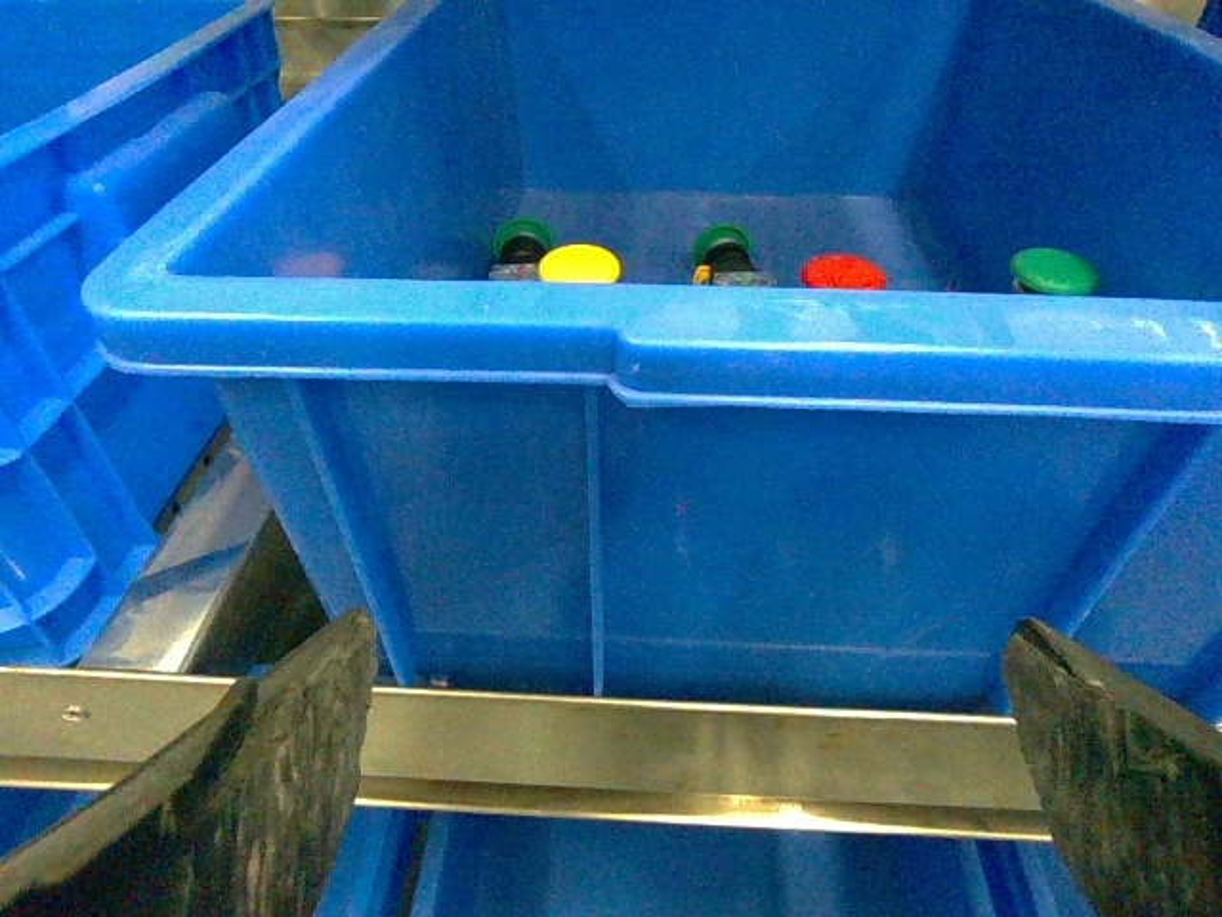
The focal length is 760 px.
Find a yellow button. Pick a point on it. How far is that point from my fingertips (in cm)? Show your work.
Where the fingertips would meet: pixel (677, 629), depth ≈ 10.2 cm
Yellow button: pixel (569, 262), depth ≈ 42.6 cm
Ahead = object depth - fingertip depth = 42.6 - 10.2 = 32.4 cm
Right of the fingertips ≈ -3.2 cm
Down from the fingertips ≈ -13.6 cm
Total distance = √(ahead² + right² + down²) = √(32.4² + (-3.2)² + (-13.6)²) = 35.3 cm
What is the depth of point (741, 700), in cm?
25.6
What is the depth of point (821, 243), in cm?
52.6
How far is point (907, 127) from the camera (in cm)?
53.6
